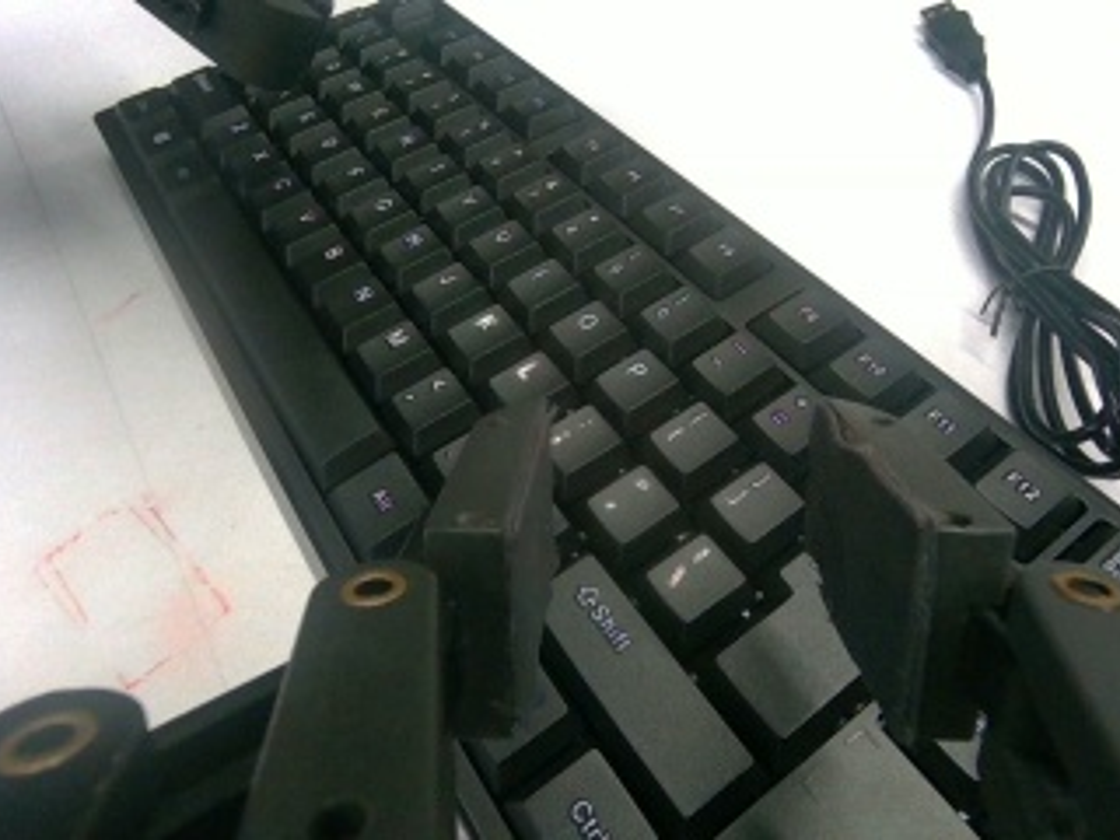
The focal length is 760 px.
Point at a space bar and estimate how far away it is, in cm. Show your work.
Location: (341, 439)
Edges: (241, 352), (303, 312)
Apparent size = sqrt((303 - 241)^2 + (352 - 312)^2) = 74 px
Real size ≈ 1.7 cm
Depth = focal length * real size / apparent size = 760 * 1.7 / 74 = 17.5 cm
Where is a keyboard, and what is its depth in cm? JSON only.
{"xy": [449, 257], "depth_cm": 19.3}
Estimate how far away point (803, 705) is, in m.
0.12
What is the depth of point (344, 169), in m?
0.22
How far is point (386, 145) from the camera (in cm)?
22.1
